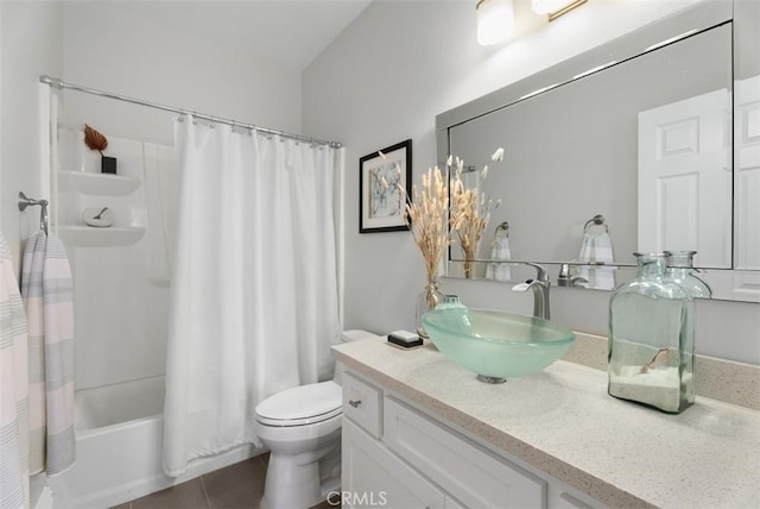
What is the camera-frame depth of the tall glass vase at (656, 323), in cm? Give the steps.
Opposite edges: (651, 253), (651, 407)
True size parallel to the image plane ≈ 36.7 cm
Apparent size = 407 - 253 = 154 px
Focal length ≈ 330 px
Distance from the camera = focal length · true size / apparent size = 330 · 36.7 / 154 = 78.6 cm
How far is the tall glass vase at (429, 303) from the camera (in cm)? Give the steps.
Opposite edges: (441, 276), (418, 334)
True size parallel to the image plane ≈ 26.1 cm
Apparent size = √((441 - 418)² + (334 - 276)²) = 62 px
Distance from the camera = focal length · true size / apparent size = 330 · 26.1 / 62 = 138.9 cm
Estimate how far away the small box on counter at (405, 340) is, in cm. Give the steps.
Opposite edges: (387, 335), (423, 343)
True size parallel to the image plane ≈ 13.7 cm
Apparent size = √((423 - 387)² + (343 - 335)²) = 37 px
Distance from the camera = focal length · true size / apparent size = 330 · 13.7 / 37 = 122.2 cm
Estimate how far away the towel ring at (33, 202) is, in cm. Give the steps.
Opposite edges: (19, 191), (46, 235)
True size parallel to the image plane ≈ 18.7 cm
Apparent size = √((46 - 19)² + (235 - 191)²) = 52 px
Distance from the camera = focal length · true size / apparent size = 330 · 18.7 / 52 = 118.7 cm
